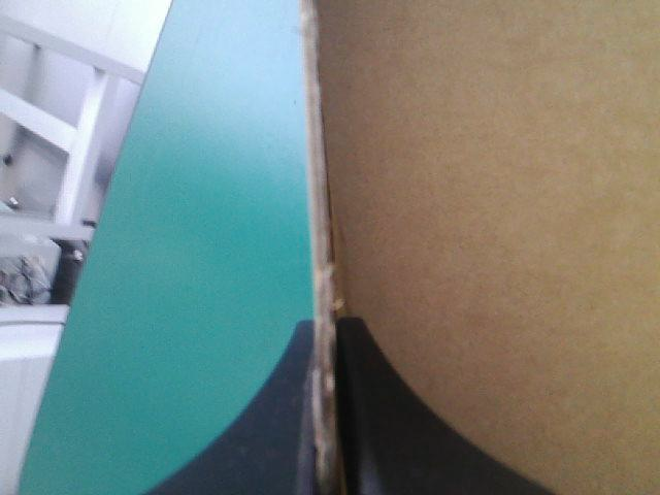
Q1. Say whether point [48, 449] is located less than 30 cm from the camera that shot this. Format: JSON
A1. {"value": false}

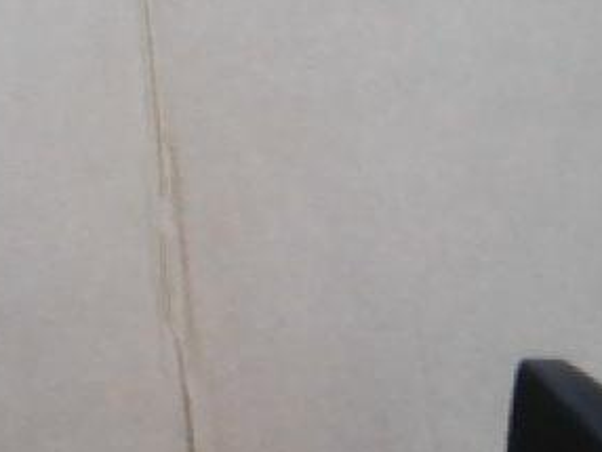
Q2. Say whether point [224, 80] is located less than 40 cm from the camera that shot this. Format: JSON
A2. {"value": true}

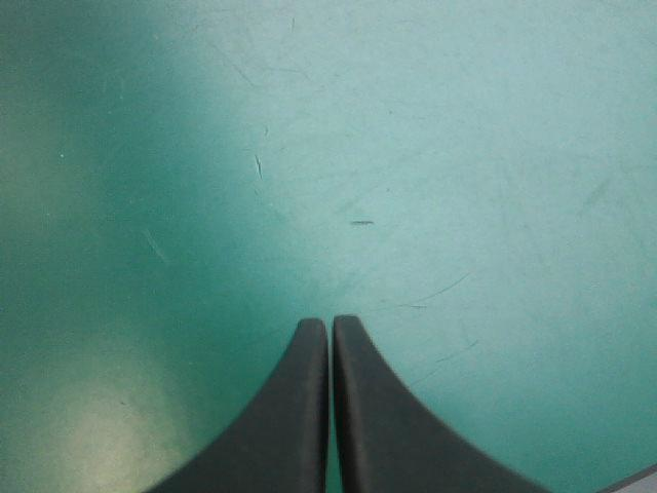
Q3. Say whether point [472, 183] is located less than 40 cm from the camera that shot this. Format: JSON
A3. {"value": true}

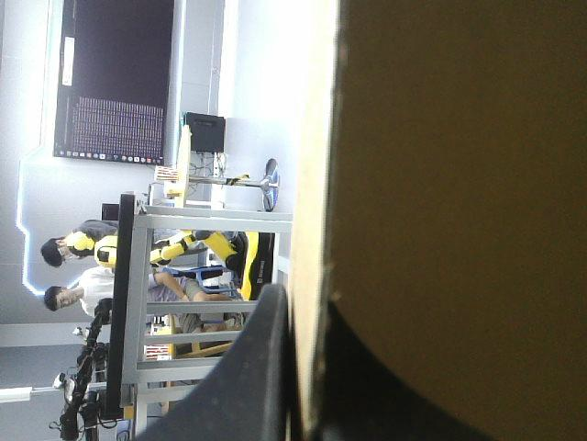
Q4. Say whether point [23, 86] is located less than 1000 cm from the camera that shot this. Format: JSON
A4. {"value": true}

